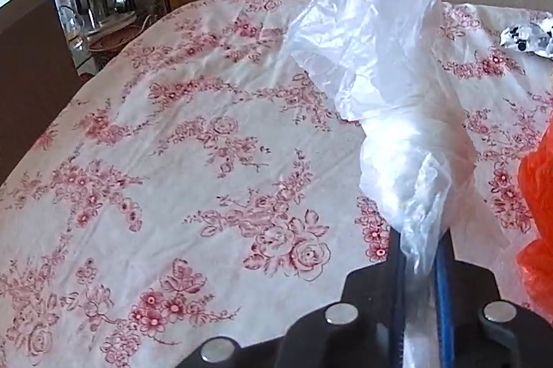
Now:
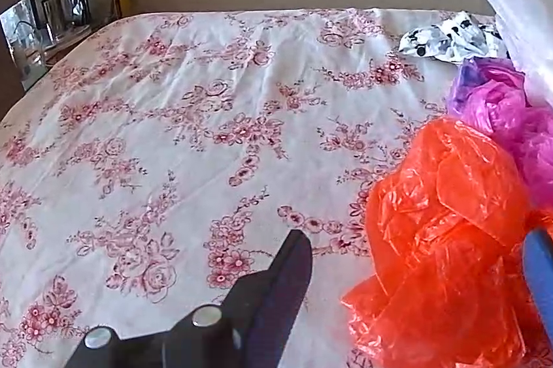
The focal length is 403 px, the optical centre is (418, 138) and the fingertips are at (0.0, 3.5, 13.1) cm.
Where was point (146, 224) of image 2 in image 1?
[283, 202]
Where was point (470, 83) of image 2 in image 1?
out of view
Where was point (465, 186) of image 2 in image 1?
out of view
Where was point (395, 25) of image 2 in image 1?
[490, 21]
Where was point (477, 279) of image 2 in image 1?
out of view
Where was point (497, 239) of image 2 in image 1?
out of view
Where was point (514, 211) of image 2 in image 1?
out of view
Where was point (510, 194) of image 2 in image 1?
out of view
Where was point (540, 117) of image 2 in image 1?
out of view
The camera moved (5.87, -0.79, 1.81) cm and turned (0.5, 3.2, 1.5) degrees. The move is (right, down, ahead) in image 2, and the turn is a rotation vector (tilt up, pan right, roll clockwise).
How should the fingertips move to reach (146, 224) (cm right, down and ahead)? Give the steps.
In image 1: (283, 202)
Lens distortion: too large to triangulate
Estimated depth ≈ 16.0 cm
Right of the camera ≈ -13.2 cm
Down from the camera ≈ 4.2 cm
Offset = (right, down, depth) − fingertips = (-13.2, 4.2, 16.0) − (0.0, 3.5, 13.1) = (-13.2, 0.7, 2.9) cm
If I closed now, would that point be between the fingertips? no
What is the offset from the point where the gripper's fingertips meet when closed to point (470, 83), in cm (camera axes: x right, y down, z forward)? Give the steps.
In image 1: out of view, so can't triangulate
Estimated depth ≈ 21.3 cm
Right of the camera = (x − centre x) × depth / focal length = (470 − 418) × 21.3 / 403 = 2.7 cm
Down from the camera = (y − centre y) × depth / focal length = (83 − 138) × 21.3 / 403 = -2.9 cm
Offset = (right, down, depth) − fingertips = (2.7, -2.9, 21.3) − (0.0, 3.5, 13.1) = (2.7, -6.4, 8.2) cm
If I closed now, would that point be between the fingertips? no
